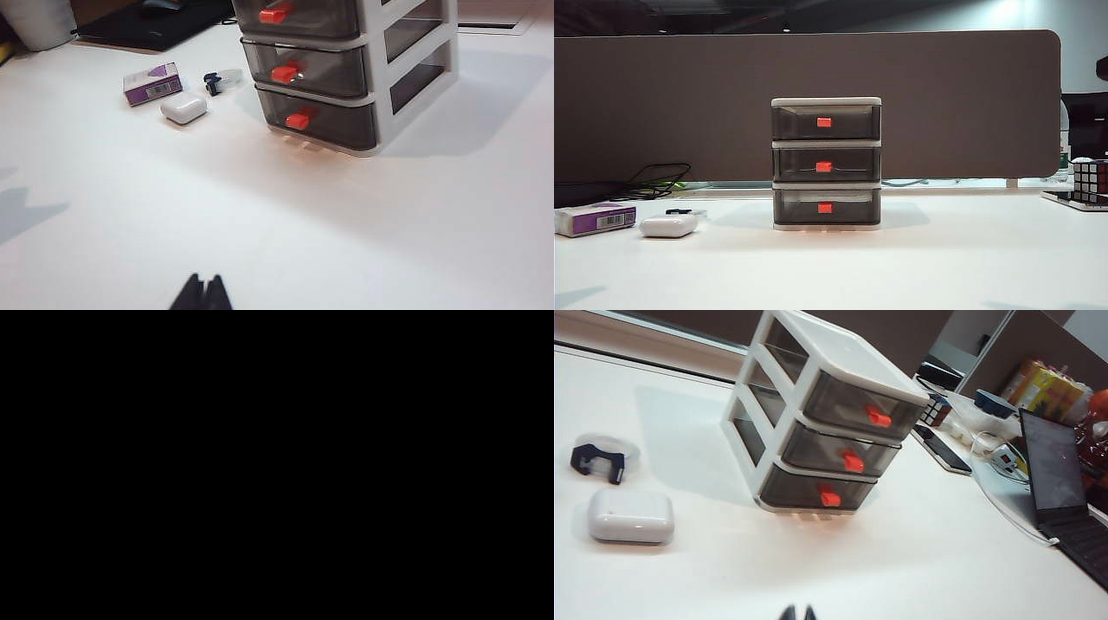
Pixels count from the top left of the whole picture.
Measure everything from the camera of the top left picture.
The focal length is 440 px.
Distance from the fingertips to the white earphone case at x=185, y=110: 41 centimetres.
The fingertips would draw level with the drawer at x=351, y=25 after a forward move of 24 centimetres.
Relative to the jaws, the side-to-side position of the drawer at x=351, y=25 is 8 centimetres right.
